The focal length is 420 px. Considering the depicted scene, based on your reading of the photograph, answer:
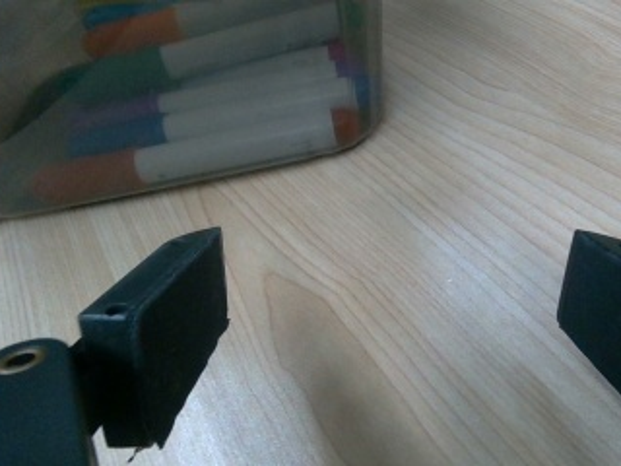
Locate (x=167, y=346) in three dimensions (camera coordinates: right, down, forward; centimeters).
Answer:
(-2.3, 1.9, 7.2)

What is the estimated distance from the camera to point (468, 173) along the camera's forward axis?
0.16 meters

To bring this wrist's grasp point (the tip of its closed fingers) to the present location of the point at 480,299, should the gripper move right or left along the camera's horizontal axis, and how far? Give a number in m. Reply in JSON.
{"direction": "right", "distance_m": 0.033}

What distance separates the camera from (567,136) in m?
0.15

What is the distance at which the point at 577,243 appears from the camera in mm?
82

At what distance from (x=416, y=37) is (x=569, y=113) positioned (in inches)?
3.57

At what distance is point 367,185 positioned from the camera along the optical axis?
16.4 cm

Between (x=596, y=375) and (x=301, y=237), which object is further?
(x=301, y=237)

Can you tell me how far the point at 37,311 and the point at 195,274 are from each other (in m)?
0.12

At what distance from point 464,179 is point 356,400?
0.09 m

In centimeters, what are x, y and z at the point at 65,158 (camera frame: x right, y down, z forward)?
(-10.0, -3.1, 18.2)

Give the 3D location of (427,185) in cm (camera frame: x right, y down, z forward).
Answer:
(4.5, -1.8, 15.7)

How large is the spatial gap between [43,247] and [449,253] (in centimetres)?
16.6

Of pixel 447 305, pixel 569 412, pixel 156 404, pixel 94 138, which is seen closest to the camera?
pixel 156 404

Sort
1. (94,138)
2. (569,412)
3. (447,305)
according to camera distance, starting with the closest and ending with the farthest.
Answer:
(569,412)
(447,305)
(94,138)

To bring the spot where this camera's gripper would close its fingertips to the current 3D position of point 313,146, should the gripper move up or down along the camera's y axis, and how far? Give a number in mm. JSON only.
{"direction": "up", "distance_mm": 42}

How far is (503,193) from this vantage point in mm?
147

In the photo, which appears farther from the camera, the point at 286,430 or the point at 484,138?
the point at 484,138

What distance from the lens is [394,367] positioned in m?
0.12

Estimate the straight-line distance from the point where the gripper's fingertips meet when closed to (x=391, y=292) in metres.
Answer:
0.03

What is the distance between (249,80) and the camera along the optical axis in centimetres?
16.5

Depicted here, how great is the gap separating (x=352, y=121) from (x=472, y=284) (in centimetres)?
8.2

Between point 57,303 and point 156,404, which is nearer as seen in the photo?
point 156,404

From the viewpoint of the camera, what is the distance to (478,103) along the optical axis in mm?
177

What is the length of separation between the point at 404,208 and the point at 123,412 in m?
0.11

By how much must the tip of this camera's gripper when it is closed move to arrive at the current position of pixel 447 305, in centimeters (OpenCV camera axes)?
(2.3, 1.6, 1.7)

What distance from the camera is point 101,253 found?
177 mm
